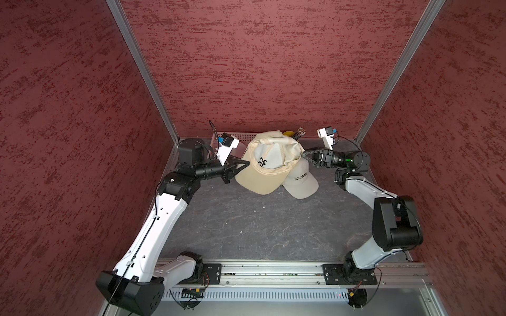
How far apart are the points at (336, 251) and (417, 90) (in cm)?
77.4
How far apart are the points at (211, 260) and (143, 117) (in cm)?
73.6
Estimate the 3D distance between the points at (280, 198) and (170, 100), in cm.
80.3
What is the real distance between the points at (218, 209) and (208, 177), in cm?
41.8
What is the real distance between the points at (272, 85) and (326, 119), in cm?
41.2
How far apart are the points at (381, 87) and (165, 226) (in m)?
1.139
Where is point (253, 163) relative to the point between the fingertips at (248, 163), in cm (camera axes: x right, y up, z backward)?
1.7, -0.2, -1.6
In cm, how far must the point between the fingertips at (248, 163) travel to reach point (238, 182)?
8.0
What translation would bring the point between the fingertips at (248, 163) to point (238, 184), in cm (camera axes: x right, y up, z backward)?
-3.6, -7.8, -3.1
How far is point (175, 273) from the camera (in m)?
0.537
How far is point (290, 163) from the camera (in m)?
0.695
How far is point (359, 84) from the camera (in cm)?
97.9
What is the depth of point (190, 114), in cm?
113.0
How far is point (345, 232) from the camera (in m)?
0.873
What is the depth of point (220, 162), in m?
0.584
